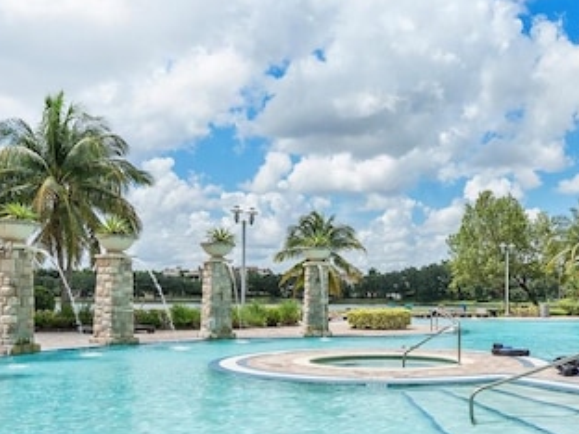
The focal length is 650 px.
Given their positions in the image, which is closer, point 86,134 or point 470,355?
point 470,355

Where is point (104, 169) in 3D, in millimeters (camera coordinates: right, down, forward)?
(-6705, -1696, 25109)

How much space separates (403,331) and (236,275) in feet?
43.2

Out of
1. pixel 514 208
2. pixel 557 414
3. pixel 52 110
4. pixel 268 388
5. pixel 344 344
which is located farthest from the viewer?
pixel 514 208

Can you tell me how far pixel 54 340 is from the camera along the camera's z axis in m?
20.7

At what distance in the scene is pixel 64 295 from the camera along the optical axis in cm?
2503

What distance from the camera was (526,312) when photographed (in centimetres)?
3529

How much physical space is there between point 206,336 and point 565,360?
15.3 m

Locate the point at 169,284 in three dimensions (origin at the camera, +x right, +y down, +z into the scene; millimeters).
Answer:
(-5388, 3177, 30595)

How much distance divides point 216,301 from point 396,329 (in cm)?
808

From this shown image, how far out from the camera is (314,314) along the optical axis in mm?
22855

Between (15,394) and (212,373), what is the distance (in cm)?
358

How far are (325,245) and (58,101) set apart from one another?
37.7 feet

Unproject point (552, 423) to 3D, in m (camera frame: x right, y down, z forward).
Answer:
(3.35, 2.64, 7.78)

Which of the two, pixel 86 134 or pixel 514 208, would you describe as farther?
pixel 514 208

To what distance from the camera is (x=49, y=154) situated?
82.4ft

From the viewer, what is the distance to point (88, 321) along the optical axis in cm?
2455

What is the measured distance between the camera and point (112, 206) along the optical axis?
82.4 ft

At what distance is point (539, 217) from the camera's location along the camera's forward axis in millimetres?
42641

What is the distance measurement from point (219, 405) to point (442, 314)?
1655cm

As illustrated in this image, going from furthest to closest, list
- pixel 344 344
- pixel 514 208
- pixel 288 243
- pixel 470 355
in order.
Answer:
pixel 514 208 > pixel 288 243 > pixel 344 344 > pixel 470 355

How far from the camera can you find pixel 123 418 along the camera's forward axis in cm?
933

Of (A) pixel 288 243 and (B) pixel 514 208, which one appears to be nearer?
(A) pixel 288 243
